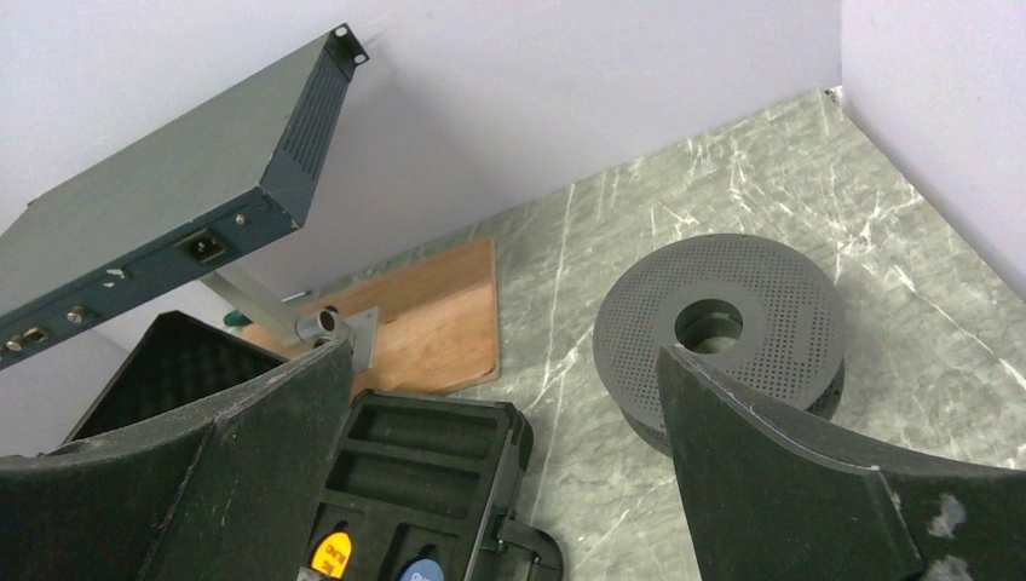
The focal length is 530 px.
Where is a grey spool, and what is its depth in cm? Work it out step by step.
Location: (725, 293)
Opposite edges: (595, 364), (842, 310)
Apparent span = sqrt((842 - 595)^2 + (364 - 310)^2) = 253 px
Physical span: about 19.6 cm
Depth = focal length * physical span / apparent span = 530 * 19.6 / 253 = 41.1 cm
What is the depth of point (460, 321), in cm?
63.7
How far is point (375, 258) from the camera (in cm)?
81.1
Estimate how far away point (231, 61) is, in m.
0.567
